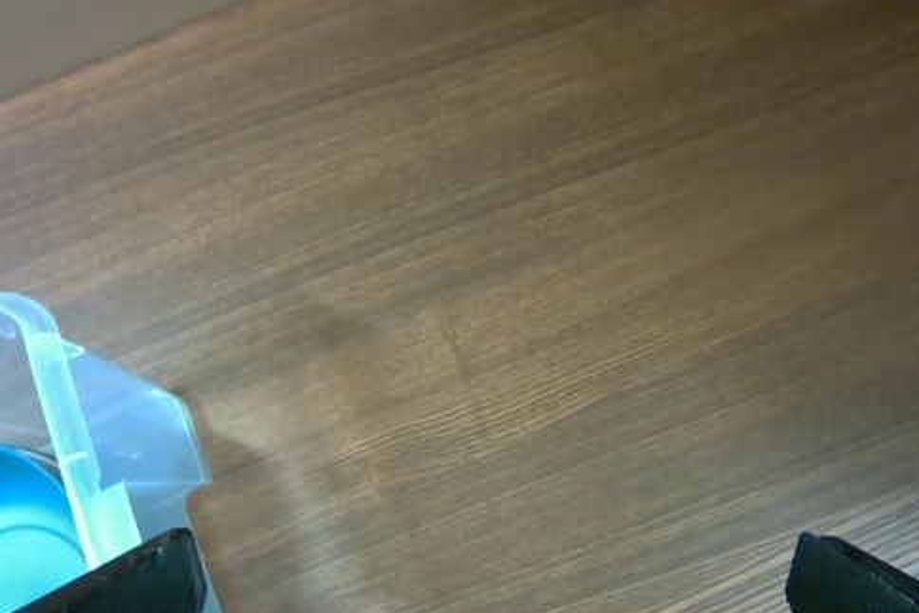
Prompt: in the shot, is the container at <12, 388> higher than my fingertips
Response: Yes.

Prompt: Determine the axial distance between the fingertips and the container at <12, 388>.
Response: 198 millimeters.

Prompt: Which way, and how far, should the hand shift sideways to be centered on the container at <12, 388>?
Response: Left: 256 millimeters.

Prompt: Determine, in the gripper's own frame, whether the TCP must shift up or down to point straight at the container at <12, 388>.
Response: Down.

